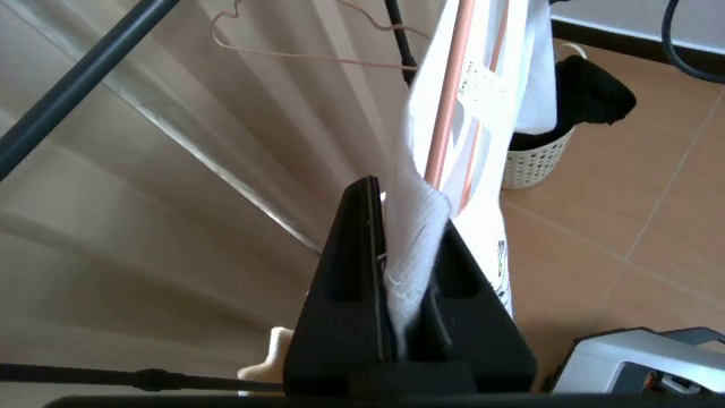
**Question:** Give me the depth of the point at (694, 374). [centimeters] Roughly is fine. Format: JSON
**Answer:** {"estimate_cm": 84}

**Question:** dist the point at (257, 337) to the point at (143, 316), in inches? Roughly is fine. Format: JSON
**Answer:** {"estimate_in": 20}

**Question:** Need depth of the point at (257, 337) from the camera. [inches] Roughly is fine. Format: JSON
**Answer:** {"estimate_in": 52}

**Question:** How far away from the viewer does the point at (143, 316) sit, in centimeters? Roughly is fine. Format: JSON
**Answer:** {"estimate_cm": 87}

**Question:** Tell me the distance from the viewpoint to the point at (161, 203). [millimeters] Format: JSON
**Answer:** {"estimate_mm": 798}

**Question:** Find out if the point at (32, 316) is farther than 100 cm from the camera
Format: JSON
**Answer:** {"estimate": false}

